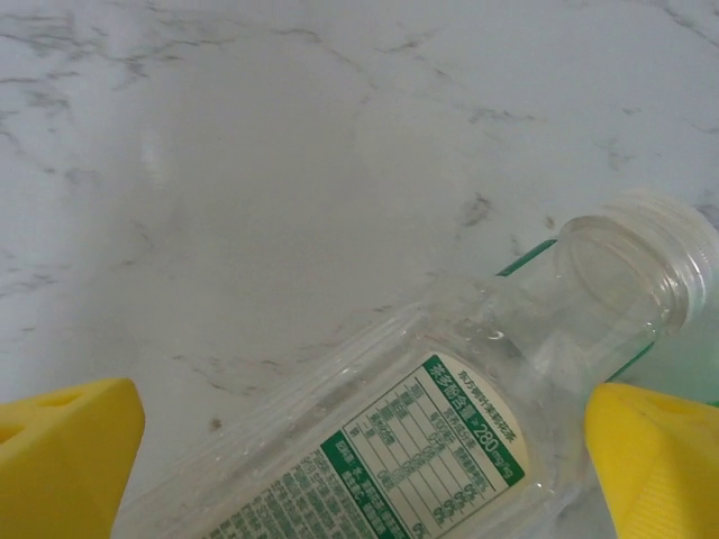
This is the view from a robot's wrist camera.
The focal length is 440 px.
What's the camera depth reading for pixel x=258, y=130? -> It's roughly 16.3 centimeters from the lens.
What distance is pixel x=166, y=181 from the camera at? -> 15.9 centimeters or so.
Estimate the camera's range to pixel x=210, y=320. -> 15.0 centimeters, roughly.
Can you tell how far pixel x=53, y=160 is from the camera? -> Somewhere near 16.0 centimeters.
How far away from the viewer does pixel x=627, y=55 sit? -> Pixel x=627, y=55 sits about 17.1 centimeters away.
How far off is pixel x=370, y=145 from whoever took this picture? -> Around 16.3 centimeters.
Estimate depth: pixel x=242, y=109. -> I'd estimate 16.4 centimeters.
Any idea how far pixel x=370, y=145 is from pixel x=258, y=130? -> ~4.2 centimeters
